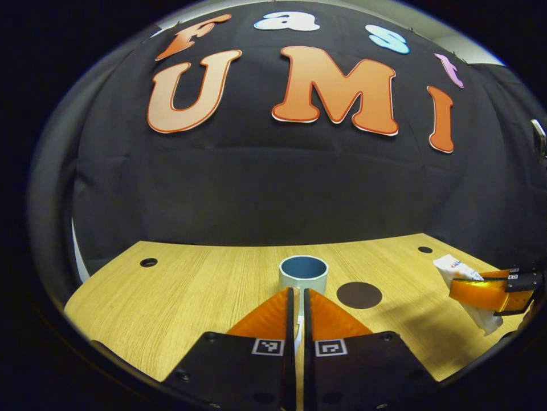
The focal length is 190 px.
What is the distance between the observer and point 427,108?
15.26 inches

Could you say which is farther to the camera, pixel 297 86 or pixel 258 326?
pixel 297 86

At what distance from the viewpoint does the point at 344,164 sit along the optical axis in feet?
1.57

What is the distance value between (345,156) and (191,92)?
20.34 inches

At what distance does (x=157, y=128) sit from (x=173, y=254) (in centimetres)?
43.9

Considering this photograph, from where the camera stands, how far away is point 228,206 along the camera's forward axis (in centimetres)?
52.1

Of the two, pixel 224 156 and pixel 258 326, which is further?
pixel 224 156

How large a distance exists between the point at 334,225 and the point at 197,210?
1.397ft

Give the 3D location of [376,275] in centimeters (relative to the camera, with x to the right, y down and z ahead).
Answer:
(24.1, 19.1, 35.1)

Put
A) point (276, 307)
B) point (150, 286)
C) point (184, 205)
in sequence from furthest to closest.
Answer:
1. point (184, 205)
2. point (150, 286)
3. point (276, 307)

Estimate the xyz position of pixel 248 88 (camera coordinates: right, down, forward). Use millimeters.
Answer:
(-83, -370, 409)

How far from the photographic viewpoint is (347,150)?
466mm

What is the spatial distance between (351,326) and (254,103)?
0.53m

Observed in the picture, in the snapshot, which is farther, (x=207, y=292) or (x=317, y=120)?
(x=317, y=120)

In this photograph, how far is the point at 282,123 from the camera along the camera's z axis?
44.2 centimetres

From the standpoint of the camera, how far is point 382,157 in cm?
45.8

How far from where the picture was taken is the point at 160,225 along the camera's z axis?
1.779 feet

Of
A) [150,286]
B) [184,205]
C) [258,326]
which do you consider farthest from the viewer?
[184,205]

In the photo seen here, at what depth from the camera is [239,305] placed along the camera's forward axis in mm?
289

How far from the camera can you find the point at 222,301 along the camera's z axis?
0.30 meters

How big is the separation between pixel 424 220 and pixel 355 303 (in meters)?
0.54

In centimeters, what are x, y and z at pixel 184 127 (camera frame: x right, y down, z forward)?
(-26.5, -25.5, 44.3)

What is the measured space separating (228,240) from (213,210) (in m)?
0.12
